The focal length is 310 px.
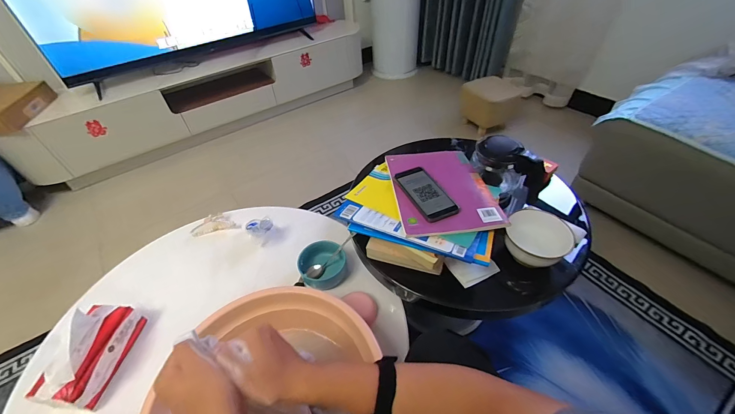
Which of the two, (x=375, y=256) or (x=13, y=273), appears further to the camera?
(x=13, y=273)

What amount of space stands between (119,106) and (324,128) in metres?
1.105

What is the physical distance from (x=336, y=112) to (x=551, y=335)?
6.181 feet

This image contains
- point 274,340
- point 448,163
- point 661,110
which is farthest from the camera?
point 661,110

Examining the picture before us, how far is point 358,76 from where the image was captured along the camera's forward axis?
2357 mm

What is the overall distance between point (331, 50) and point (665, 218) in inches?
78.89

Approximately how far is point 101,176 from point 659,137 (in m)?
2.620

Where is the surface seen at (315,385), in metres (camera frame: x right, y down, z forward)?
(-0.062, 0.210, 0.363)

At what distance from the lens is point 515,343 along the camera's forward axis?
1012 millimetres

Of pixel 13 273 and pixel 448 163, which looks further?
pixel 13 273

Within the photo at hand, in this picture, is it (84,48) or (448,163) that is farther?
(84,48)

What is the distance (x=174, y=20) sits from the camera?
1668 mm

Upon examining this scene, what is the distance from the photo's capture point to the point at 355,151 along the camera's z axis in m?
2.333

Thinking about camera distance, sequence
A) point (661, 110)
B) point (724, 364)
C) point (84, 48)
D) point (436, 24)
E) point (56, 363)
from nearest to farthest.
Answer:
1. point (56, 363)
2. point (724, 364)
3. point (661, 110)
4. point (84, 48)
5. point (436, 24)

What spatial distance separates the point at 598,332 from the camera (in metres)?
1.030

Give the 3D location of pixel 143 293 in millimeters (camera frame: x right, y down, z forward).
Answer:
(-532, 205, 733)

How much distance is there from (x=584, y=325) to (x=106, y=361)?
1.327 m

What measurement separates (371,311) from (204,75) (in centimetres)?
176.1

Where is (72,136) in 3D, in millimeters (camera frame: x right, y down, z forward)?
(-1476, -354, 1542)

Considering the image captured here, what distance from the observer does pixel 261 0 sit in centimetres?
181.9

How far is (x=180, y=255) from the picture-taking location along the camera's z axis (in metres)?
0.819

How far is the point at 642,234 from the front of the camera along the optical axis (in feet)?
4.090

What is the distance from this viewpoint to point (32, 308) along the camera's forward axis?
1.374m
